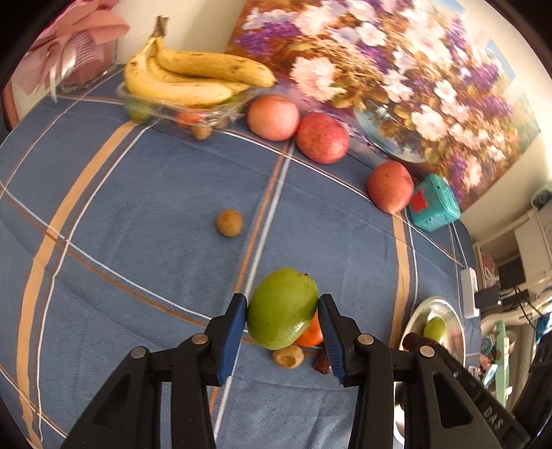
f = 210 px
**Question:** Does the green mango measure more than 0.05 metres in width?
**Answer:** no

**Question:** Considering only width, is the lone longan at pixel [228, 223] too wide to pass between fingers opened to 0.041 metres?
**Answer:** no

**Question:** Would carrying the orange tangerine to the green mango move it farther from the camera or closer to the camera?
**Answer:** closer

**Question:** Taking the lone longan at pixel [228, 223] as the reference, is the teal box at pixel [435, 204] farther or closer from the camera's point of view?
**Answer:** farther

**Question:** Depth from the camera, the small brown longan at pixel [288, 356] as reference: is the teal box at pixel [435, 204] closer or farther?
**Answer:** farther

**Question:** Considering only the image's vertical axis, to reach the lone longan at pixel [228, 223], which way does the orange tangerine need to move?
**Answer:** up

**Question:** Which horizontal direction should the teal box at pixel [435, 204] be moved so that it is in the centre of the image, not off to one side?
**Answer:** left

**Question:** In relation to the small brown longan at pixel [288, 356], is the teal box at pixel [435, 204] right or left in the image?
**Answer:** right

